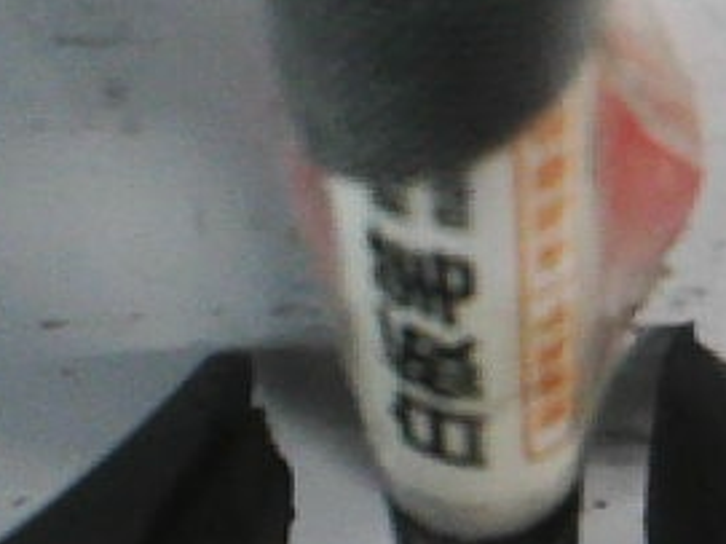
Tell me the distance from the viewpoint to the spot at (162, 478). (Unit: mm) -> Depth: 99 mm.
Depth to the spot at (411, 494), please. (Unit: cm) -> Estimated at 9.4 cm.
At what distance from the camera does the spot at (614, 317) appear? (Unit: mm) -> Looks like 96 mm.
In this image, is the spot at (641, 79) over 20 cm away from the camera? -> no
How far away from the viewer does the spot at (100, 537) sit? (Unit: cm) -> About 9.0 cm.
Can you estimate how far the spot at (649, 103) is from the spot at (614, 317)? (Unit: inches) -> ~0.6 in
